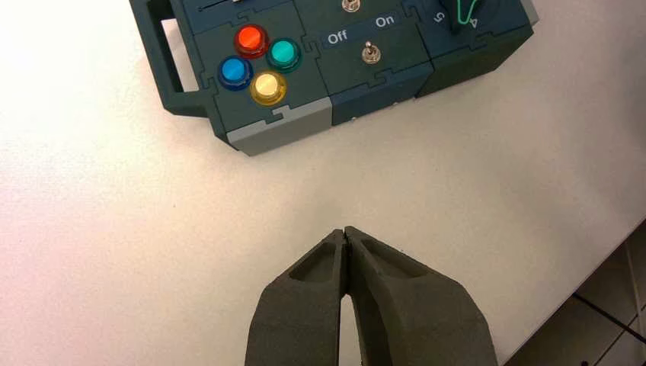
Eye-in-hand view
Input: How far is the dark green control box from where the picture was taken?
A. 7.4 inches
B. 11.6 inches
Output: B. 11.6 inches
